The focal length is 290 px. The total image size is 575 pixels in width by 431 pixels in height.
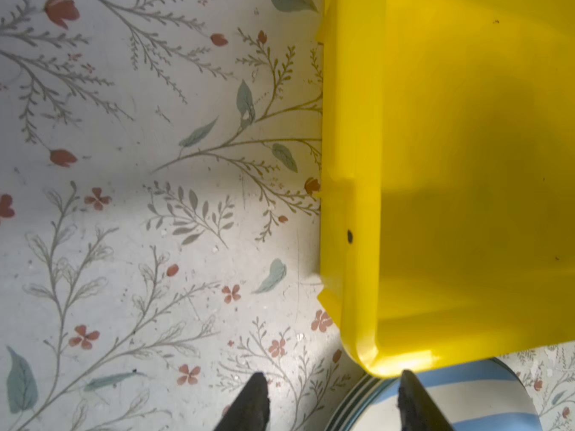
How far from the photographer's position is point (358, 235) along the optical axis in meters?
0.111

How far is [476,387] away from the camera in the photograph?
19.7cm

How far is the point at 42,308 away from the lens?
182mm

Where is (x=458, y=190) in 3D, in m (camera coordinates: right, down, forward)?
(0.141, -0.020, 0.218)

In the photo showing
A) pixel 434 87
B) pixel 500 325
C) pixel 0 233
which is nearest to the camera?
pixel 500 325

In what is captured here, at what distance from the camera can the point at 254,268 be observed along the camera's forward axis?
0.201 m

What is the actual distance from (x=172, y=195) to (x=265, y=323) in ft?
0.326

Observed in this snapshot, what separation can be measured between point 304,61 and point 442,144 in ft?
0.400

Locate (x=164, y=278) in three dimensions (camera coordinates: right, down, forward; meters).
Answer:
(-0.074, 0.037, 0.192)

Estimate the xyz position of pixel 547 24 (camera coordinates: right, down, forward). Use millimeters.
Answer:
(237, -164, 232)

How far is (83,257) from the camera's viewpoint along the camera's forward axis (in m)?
0.184

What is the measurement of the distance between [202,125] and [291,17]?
3.65 inches

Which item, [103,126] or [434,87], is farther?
[434,87]

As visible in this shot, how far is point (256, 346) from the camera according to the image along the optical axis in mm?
202

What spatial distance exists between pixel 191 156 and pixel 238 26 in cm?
8.5

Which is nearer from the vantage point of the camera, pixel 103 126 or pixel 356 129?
pixel 356 129

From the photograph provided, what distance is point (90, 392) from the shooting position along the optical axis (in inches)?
7.33

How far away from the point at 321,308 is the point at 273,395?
0.066 metres

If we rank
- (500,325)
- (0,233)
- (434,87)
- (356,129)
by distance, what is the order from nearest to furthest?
(356,129) → (500,325) → (0,233) → (434,87)

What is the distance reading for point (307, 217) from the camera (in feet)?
0.677

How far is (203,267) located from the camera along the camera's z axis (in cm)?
19.5

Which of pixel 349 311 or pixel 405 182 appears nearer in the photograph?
pixel 349 311

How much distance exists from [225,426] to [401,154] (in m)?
0.195
